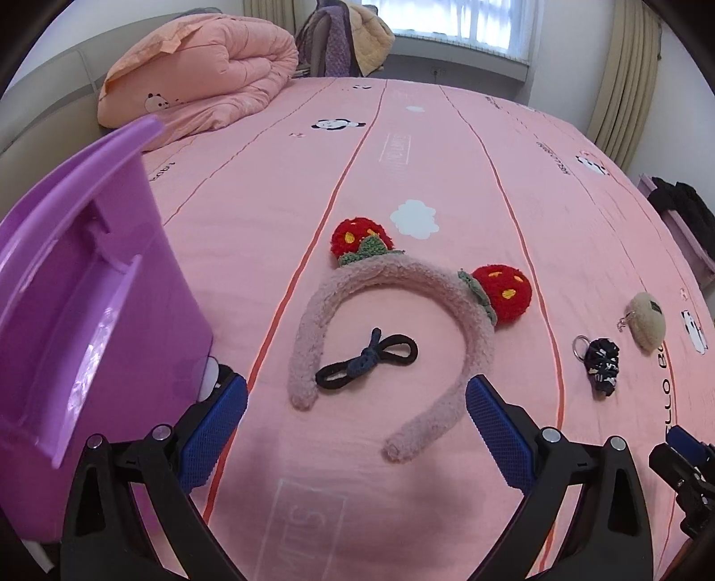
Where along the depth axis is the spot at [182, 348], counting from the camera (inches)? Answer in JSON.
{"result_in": 6.4}
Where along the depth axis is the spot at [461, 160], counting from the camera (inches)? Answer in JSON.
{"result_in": 16.9}
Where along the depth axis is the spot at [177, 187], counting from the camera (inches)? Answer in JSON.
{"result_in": 15.8}
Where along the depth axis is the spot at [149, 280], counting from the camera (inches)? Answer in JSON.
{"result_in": 4.7}
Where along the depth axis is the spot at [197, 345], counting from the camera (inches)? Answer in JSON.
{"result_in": 7.4}
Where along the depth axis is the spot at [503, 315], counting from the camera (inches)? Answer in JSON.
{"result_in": 8.0}
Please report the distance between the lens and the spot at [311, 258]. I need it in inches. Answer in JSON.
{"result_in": 10.8}
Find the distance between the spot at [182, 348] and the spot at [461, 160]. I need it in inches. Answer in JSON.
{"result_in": 19.8}
